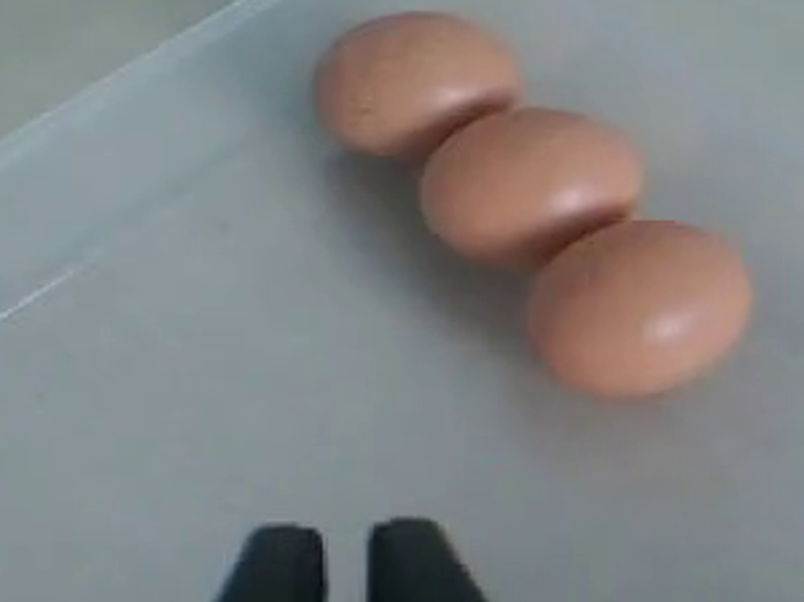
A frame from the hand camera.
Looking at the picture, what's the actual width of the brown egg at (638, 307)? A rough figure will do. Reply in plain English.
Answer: To grasp the brown egg at (638, 307), the gripper must open about 5 cm.
